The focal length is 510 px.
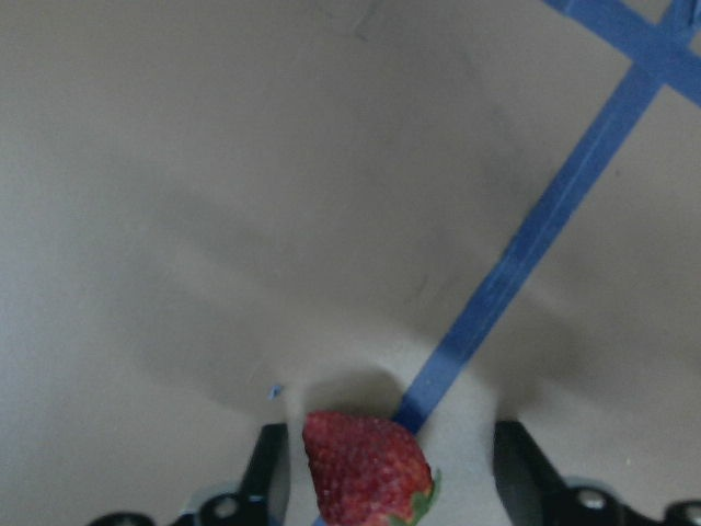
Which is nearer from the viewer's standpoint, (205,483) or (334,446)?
(334,446)

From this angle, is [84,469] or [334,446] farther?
[84,469]

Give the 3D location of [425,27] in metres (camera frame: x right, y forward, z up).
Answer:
(0.019, 0.132, 0.061)

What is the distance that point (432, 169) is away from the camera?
0.138 meters

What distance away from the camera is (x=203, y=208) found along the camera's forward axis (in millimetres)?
141

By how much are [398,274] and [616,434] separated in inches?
3.14

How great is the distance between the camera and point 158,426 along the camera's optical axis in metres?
0.151

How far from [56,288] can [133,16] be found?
7.8 centimetres

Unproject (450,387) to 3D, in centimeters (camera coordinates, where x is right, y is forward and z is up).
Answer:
(2.9, 14.7, -3.5)

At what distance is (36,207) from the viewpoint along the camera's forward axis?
142 mm

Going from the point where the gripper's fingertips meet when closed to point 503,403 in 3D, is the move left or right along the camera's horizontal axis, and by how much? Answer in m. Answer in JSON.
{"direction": "right", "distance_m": 0.032}

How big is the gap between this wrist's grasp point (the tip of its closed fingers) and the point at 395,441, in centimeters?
3.1

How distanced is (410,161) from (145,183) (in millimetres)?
73

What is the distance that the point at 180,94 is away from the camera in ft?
0.446

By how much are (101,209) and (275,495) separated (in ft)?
0.297

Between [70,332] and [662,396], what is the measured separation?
0.172m

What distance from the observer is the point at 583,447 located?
5.87 inches

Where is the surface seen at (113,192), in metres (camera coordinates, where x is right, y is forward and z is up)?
(-0.066, 0.141, 0.020)

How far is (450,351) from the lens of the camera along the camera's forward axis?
0.146 meters

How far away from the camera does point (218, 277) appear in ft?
0.472

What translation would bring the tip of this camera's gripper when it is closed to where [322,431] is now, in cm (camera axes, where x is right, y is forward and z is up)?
(-2.0, -2.3, 1.3)

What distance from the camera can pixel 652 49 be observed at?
0.131 metres

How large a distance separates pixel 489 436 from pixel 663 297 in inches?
2.47
